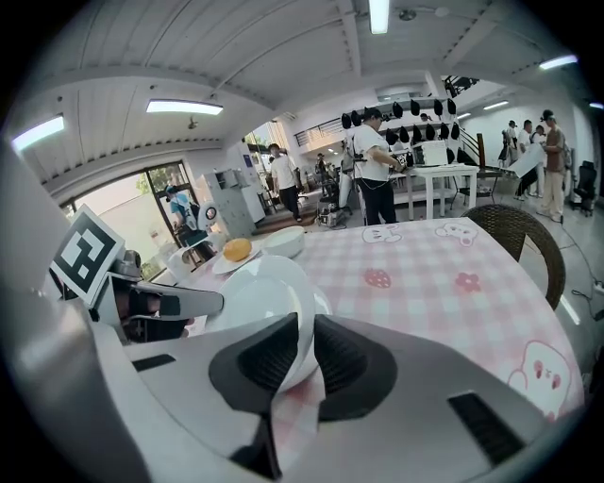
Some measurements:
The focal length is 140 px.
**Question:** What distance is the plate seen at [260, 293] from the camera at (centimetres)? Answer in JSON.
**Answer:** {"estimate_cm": 14.9}

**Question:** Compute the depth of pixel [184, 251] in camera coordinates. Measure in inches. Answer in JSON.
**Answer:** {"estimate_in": 50.5}

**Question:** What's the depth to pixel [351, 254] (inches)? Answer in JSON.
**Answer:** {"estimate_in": 10.1}

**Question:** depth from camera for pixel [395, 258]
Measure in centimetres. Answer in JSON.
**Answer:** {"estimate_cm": 20.5}

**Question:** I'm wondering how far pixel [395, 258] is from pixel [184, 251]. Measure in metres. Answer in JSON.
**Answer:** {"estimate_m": 1.819}

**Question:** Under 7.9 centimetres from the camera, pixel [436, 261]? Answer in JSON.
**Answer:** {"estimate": false}

